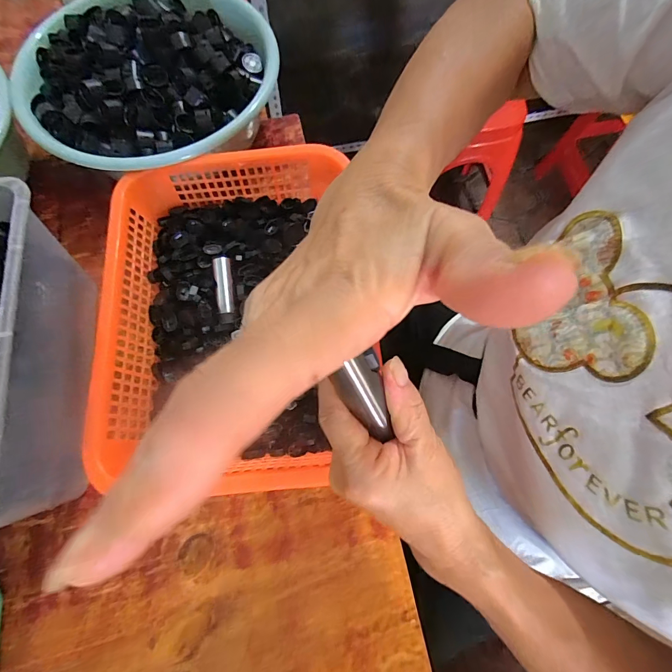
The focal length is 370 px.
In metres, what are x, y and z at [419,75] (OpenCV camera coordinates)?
(0.047, -0.148, 0.207)

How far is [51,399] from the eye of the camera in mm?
323

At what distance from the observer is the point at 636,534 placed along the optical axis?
0.186 m

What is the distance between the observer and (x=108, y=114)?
40.3cm

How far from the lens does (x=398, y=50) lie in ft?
4.887

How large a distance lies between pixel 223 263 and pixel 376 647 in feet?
1.312

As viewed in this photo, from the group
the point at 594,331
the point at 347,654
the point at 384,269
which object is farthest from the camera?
the point at 347,654

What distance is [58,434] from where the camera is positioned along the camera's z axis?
0.331 m

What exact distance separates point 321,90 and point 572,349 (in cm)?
165.8

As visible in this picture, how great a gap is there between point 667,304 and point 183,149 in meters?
0.427

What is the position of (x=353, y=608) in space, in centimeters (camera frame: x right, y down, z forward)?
(1.6, 24.8, 33.4)

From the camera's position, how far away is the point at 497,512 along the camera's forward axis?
0.359 metres

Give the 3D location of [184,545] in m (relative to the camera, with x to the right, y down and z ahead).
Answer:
(-0.148, 0.204, 0.356)

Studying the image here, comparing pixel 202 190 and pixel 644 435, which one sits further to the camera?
pixel 202 190

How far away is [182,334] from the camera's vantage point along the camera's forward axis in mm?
378

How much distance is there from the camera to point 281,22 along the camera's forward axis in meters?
1.282

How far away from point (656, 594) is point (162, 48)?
622mm

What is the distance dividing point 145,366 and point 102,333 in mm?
54

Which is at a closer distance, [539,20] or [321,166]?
[539,20]

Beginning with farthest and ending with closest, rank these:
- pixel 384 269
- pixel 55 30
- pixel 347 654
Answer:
pixel 55 30 > pixel 347 654 > pixel 384 269

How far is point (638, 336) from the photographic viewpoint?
195 millimetres

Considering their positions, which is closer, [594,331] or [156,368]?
[594,331]

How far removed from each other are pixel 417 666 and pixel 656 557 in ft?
0.807
